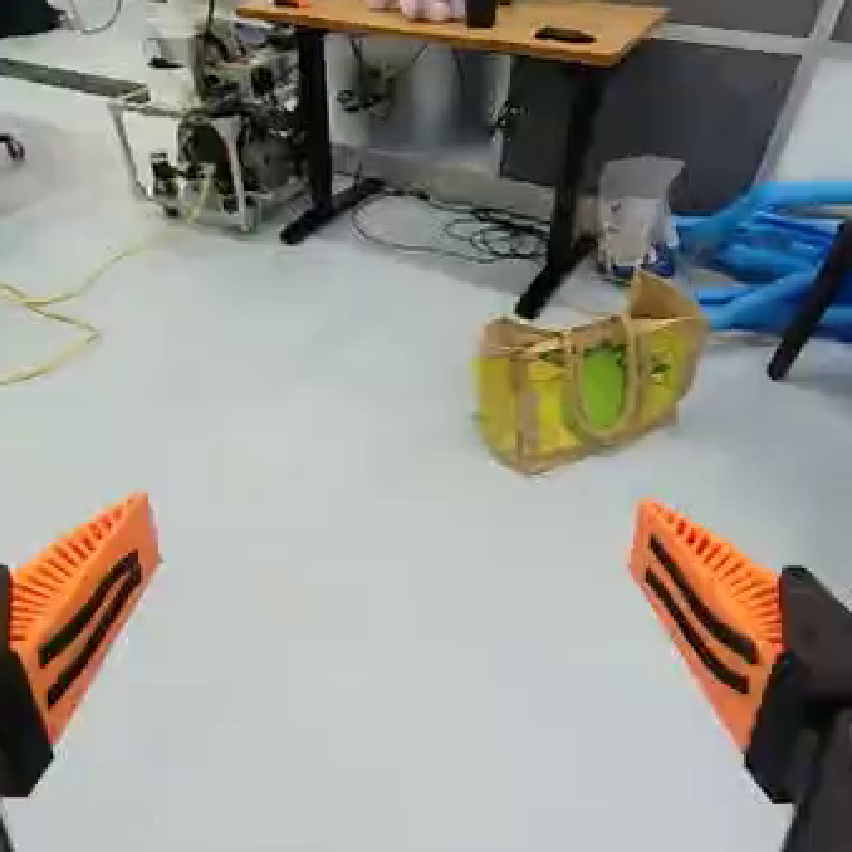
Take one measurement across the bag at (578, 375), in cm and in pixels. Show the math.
Actual span ≈ 49.0 cm
Endpoints: (481, 407), (704, 336)
Apparent span = sqrt((704 - 481)^2 + (407 - 336)^2) = 234 px
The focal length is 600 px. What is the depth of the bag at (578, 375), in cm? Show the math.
Depth = focal length * actual span / apparent span = 600 * 49.0 / 234 = 125.6 cm
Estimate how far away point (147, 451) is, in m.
1.375
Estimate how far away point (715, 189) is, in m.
1.876
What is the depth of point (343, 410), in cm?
148.0
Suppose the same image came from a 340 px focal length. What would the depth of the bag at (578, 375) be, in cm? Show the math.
Depth = focal length * actual span / apparent span = 340 * 49.0 / 234 = 71.2 cm
